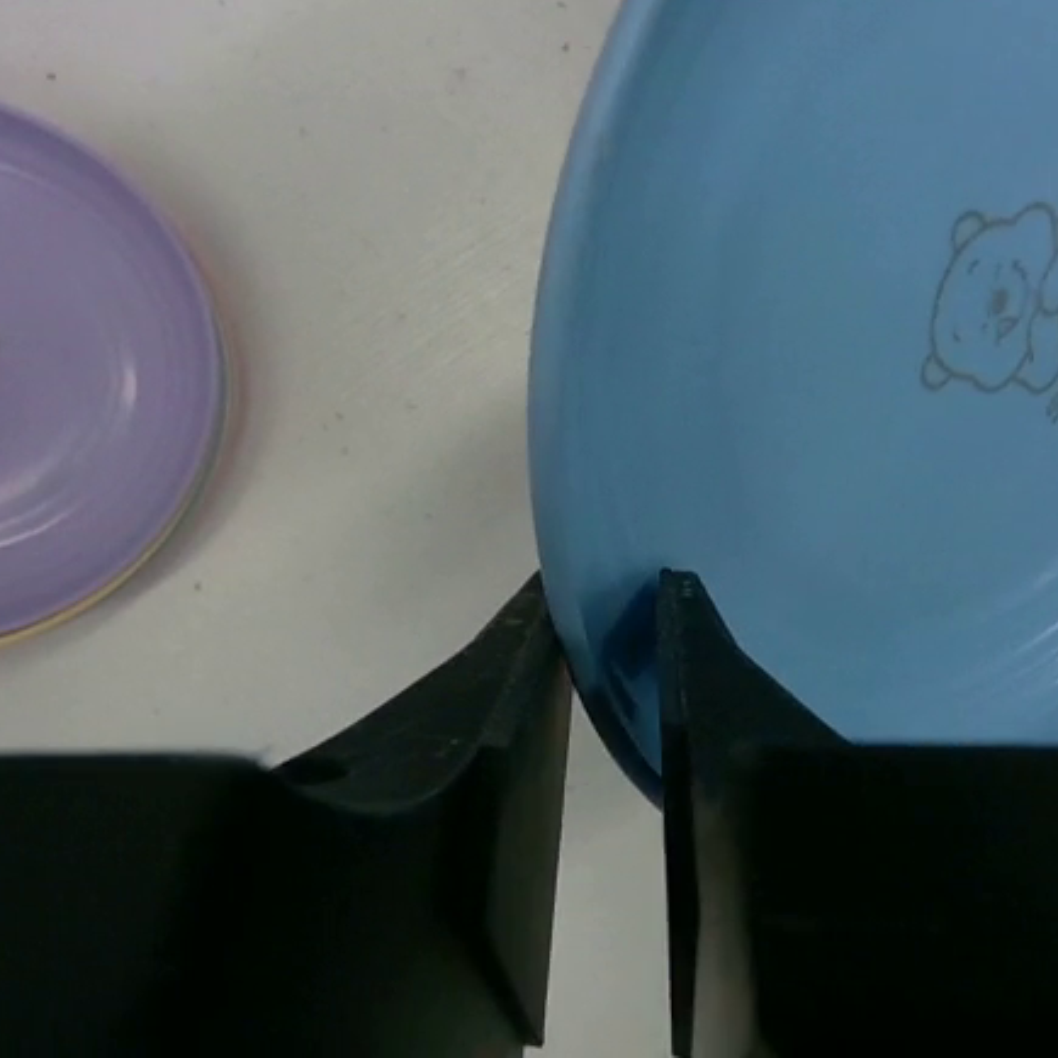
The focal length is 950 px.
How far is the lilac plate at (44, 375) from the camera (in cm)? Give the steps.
Physical size ≈ 17.9 cm
Opposite edges: (44, 127), (44, 618)
Size in pixels = 618 - 127 = 491 px
Depth = focal length × physical size / size in pixels = 950 × 17.9 / 491 = 34.6 cm
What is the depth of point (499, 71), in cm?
42.7
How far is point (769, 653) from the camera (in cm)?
17.3
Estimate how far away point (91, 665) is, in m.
0.393
